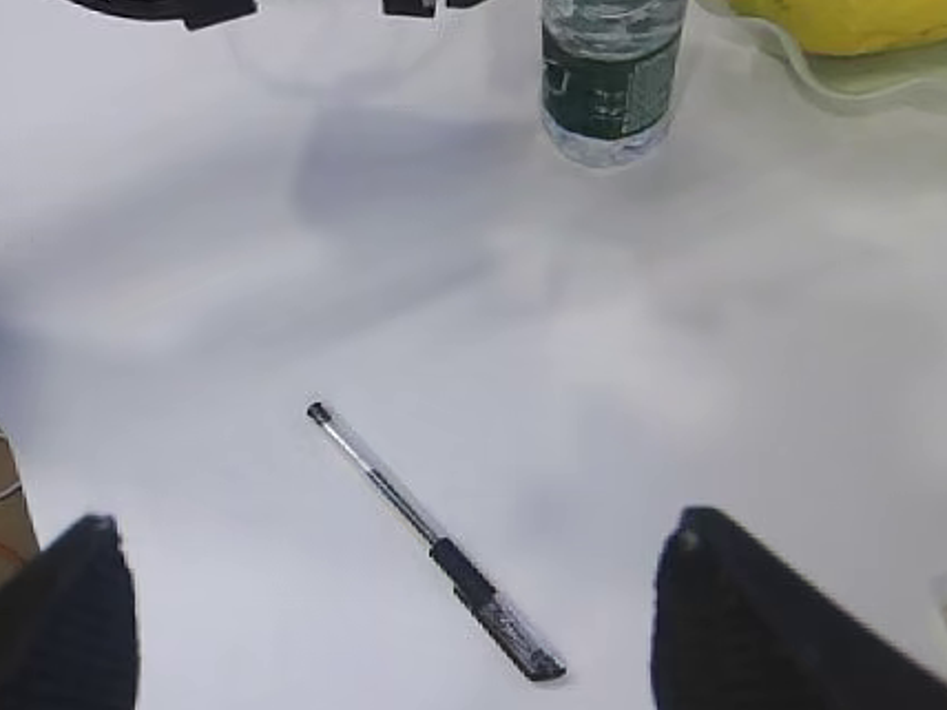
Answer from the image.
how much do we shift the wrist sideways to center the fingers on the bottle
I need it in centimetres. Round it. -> 10 cm right
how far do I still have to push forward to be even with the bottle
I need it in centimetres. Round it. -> 35 cm
